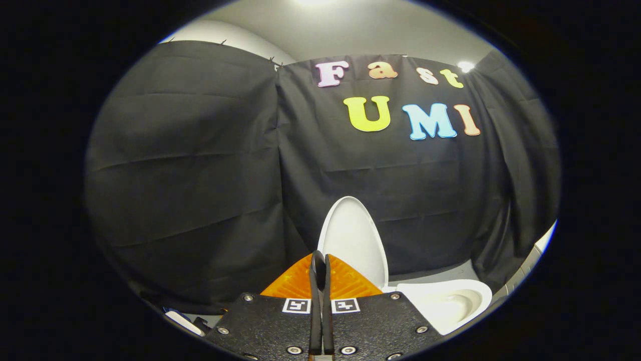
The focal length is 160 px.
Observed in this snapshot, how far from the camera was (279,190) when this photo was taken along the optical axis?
1028 mm

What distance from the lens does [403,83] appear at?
978 mm

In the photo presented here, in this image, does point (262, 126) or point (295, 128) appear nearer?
point (262, 126)

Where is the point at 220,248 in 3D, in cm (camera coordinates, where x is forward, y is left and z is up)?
(61.6, 49.6, -33.6)

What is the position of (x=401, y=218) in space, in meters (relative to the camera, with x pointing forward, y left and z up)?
(0.991, -0.508, -0.236)

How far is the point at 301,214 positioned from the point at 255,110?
86.1 cm

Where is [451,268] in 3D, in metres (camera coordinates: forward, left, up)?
(0.813, -0.968, -0.710)

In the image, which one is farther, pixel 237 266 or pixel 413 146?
pixel 413 146

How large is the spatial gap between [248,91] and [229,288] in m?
1.335

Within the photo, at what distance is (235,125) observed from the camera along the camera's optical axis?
2.454ft

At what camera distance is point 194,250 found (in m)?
0.489

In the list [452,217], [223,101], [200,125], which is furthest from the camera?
[452,217]

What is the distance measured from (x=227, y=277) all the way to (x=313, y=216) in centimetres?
70.6

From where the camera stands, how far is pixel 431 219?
932mm

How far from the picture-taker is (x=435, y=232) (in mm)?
918

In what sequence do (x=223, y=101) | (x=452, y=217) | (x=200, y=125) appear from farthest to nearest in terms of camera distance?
(x=452, y=217) → (x=223, y=101) → (x=200, y=125)

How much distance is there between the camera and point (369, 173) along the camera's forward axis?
1049mm

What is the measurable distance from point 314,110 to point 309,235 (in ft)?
3.435

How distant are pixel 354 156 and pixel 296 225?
68.8 cm

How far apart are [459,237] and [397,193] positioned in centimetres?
67.5

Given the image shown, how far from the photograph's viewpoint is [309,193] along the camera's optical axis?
108.9 centimetres

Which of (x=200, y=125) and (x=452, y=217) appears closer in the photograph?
(x=200, y=125)

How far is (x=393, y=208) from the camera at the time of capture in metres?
1.008
